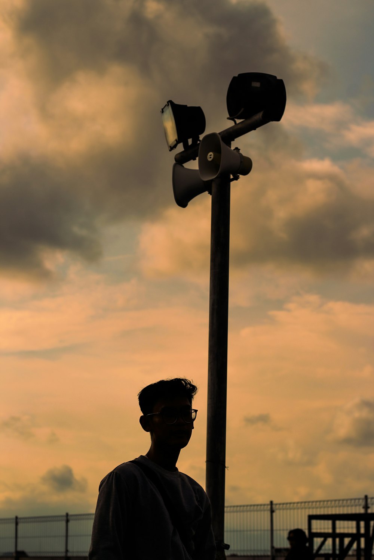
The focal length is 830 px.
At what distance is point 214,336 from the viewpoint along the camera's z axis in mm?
7250

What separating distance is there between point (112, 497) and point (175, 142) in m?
5.95

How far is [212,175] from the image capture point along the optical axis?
8.16m

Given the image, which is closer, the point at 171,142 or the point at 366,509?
the point at 171,142

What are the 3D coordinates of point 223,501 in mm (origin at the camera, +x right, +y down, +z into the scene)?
(310, 1869, 7000)

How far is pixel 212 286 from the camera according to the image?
7559 mm

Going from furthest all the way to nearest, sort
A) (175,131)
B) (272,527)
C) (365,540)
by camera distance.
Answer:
(272,527)
(365,540)
(175,131)

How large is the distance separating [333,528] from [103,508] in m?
12.0

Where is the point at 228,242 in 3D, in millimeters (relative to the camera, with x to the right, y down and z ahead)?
(384, -346, 7727)

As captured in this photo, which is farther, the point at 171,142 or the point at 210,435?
the point at 171,142

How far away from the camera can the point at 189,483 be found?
365 centimetres

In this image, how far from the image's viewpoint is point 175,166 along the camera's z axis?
884cm

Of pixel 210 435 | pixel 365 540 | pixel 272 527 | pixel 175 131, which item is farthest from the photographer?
pixel 272 527

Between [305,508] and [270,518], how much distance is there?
1.05 metres

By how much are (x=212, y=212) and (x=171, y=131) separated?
4.32 feet

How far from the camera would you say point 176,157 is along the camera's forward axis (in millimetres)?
8953

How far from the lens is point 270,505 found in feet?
54.6

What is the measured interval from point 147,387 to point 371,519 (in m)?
11.3

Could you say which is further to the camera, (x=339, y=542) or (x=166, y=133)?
(x=339, y=542)

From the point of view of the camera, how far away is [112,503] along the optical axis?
3256 millimetres

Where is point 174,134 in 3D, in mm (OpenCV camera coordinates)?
(-131, -1517, 8680)

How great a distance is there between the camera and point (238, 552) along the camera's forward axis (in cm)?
1673

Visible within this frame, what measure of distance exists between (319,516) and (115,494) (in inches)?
492
